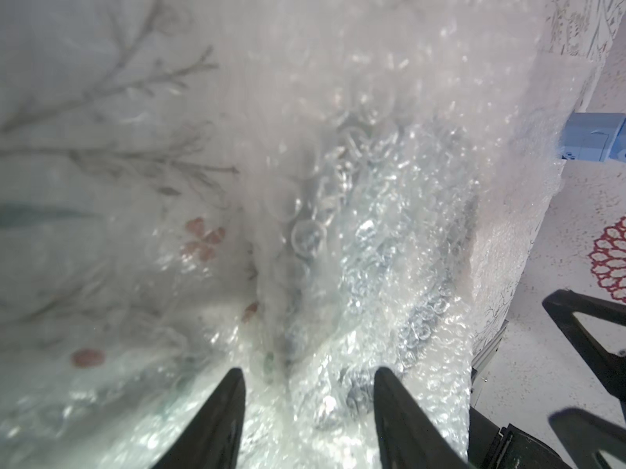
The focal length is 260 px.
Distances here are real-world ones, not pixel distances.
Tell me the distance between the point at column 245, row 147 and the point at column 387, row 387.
8.3 centimetres.

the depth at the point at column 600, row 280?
49.8 centimetres.

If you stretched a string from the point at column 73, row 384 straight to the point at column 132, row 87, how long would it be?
7.3 centimetres.

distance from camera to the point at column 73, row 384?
7.0 centimetres.

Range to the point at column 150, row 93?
6.3 centimetres.

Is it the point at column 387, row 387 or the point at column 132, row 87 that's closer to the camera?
The point at column 132, row 87.

